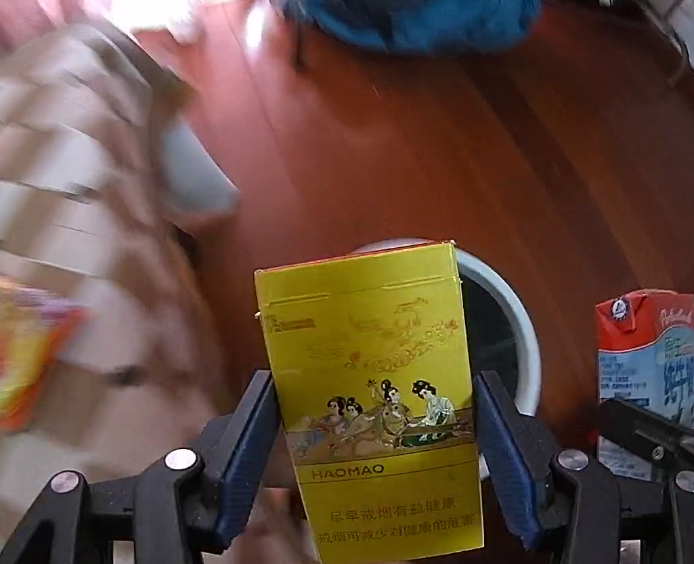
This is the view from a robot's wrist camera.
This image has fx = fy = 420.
Query: what's the real distance the white-rimmed trash bin @ (514, 326) to the point at (548, 406)
(in centimetres) A rough figure will do.
Result: about 34 cm
Query: camera to the white-rimmed trash bin @ (514, 326) distance pls
(in centimetres) A rough figure will do.
Result: about 41 cm
Query: Compared with the point at (432, 57), is the point at (548, 406) farther from the camera? (Y/N)
Result: N
Query: How far away does the point at (510, 5) sit from the point where this was shot (centimetres)? A rough figure will do.
Result: about 73 cm
Query: Quick one: depth of the point at (334, 210) (centimetres)? A rough figure will do.
Result: about 73 cm
Query: Report the depth value at the point at (93, 400). (in centimetres) A rough figure will do.
Result: about 18 cm
